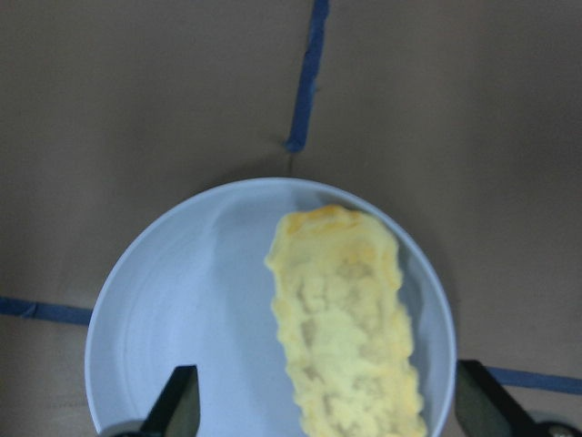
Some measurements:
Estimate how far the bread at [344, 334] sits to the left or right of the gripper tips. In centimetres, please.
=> 1.3 cm right, more or less.
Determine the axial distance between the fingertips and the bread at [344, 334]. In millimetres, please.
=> Something like 45 mm.
